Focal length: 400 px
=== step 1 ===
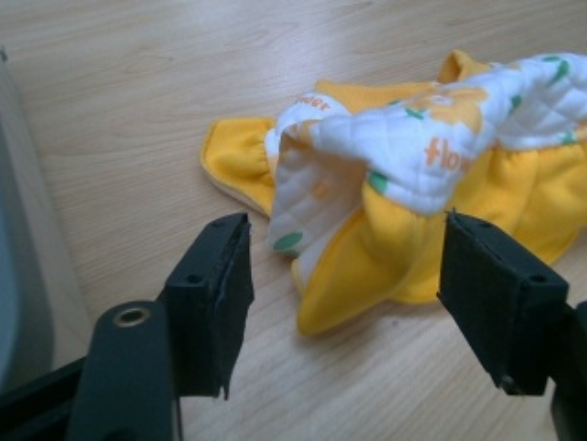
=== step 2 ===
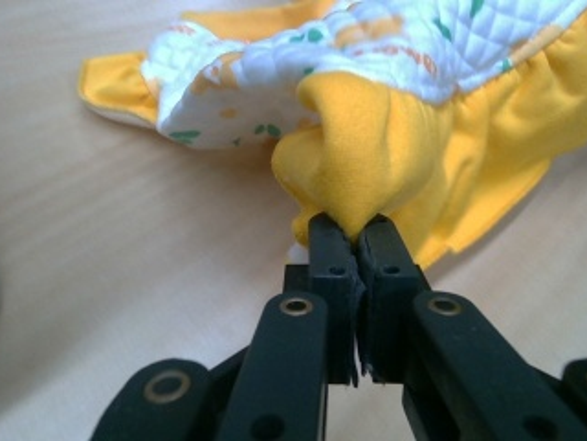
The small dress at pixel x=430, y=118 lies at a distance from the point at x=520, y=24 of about 6.9 centimeters.
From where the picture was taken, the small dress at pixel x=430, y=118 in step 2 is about 12.2 centimeters away.
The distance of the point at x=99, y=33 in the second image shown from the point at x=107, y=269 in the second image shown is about 16.5 centimeters.
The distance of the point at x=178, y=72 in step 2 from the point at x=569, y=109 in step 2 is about 18.9 centimeters.
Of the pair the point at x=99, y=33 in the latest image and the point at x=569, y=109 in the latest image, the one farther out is the point at x=99, y=33 in the latest image.
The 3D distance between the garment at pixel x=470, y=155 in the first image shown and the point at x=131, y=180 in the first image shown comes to 16.3 centimeters.
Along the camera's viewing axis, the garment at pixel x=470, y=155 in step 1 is 12.6 centimeters out.
